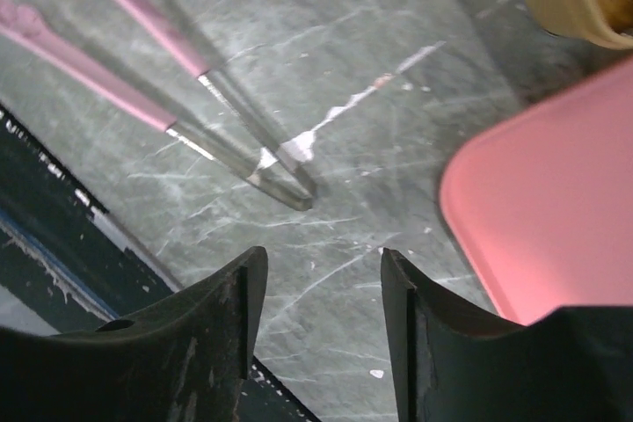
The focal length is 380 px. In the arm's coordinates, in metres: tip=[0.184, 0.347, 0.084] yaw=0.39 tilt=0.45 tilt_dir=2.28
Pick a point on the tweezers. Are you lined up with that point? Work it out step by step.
Tweezers: pixel (16, 21)
Spot straight below the gripper: (347, 187)
Gap right in the image ≈ -0.171 m
Gap up in the image ≈ 0.084 m
Image right, in the arm's axes = (cos(yaw), sin(yaw)) = (cos(0.39), sin(0.39)) = (0.925, 0.380)
Image up, in the arm's axes = (-sin(yaw), cos(yaw)) = (-0.380, 0.925)
Move = gap right × image right + gap up × image up = -0.171 × (0.925, 0.380) + 0.084 × (-0.380, 0.925) = (-0.190, 0.013) m
New position = tip + move = (0.184, 0.347) + (-0.190, 0.013) = (-0.006, 0.360) m
Distance to move = √((-0.190)² + 0.013²) = 0.190 m
Lined up (within 0.02 m)? 0.190 ≥ 0.02, so no
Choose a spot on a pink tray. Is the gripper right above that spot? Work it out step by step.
Pink tray: pixel (572, 192)
Spot straight below the gripper: (347, 187)
Gap right in the image ≈ 0.118 m
Gap up in the image ≈ 0.003 m
Image right, in the arm's axes = (cos(yaw), sin(yaw)) = (cos(0.39), sin(0.39)) = (0.925, 0.380)
Image up, in the arm's axes = (-sin(yaw), cos(yaw)) = (-0.380, 0.925)
Move = gap right × image right + gap up × image up = 0.118 × (0.925, 0.380) + 0.003 × (-0.380, 0.925) = (0.108, 0.048) m
New position = tip + move = (0.184, 0.347) + (0.108, 0.048) = (0.292, 0.395) m
Distance to move = √(0.108² + 0.048²) = 0.118 m
Lined up (within 0.02 m)? 0.118 ≥ 0.02, so no
